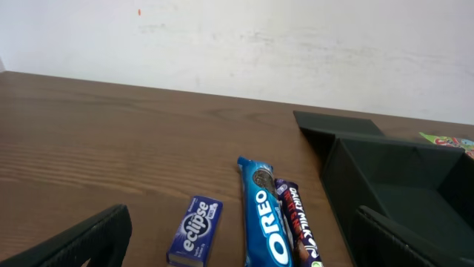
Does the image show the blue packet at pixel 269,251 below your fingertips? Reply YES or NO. YES
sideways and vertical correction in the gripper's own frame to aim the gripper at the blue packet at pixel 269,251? 2.9 centimeters to the right / 12.8 centimeters down
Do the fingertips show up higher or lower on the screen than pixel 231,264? higher
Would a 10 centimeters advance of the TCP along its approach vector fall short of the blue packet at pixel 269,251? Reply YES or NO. NO
